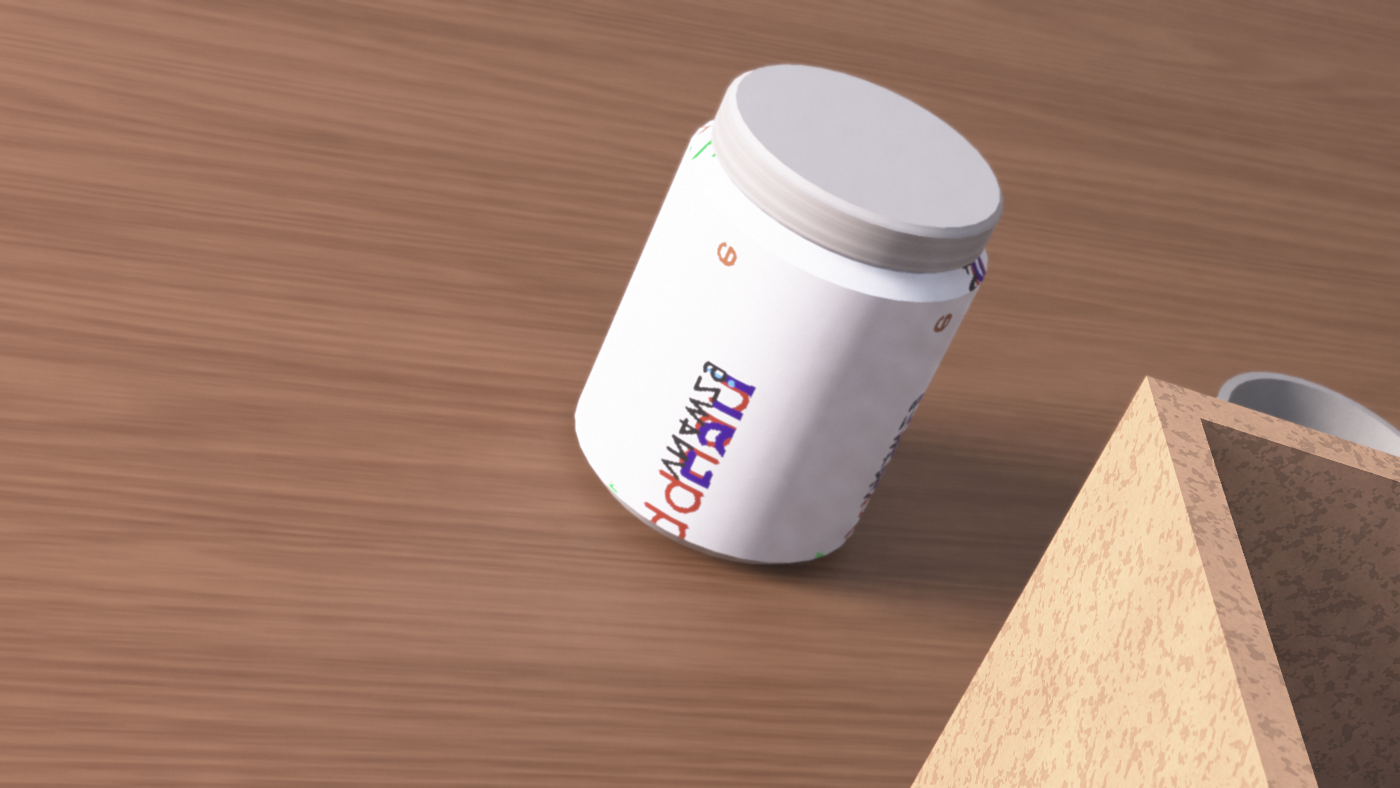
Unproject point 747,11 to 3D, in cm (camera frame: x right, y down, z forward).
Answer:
(1.9, -15.2, 102.5)

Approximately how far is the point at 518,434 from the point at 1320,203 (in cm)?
48.3

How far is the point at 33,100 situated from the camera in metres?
0.775

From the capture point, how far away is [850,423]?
27.12 inches

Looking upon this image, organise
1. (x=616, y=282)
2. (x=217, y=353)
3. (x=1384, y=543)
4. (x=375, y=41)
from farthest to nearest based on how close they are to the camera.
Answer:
(x=375, y=41) > (x=616, y=282) > (x=217, y=353) > (x=1384, y=543)

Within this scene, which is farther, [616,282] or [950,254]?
[616,282]

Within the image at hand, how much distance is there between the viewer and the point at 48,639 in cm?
59.2

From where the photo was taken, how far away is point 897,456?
79.5 cm

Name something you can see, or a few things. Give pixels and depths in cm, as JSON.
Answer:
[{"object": "jar", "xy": [787, 314], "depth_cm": 66.7}]

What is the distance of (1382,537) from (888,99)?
32.1 centimetres

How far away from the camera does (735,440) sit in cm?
68.8

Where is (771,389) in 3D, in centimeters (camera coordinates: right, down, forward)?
(1.9, -0.1, 67.8)

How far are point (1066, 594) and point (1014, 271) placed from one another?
0.523 metres

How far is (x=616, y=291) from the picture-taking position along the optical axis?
0.812 meters

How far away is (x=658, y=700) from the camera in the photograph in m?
0.656

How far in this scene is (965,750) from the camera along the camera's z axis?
43.5 centimetres

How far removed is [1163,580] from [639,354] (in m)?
0.333

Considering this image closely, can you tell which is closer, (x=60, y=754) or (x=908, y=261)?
(x=60, y=754)
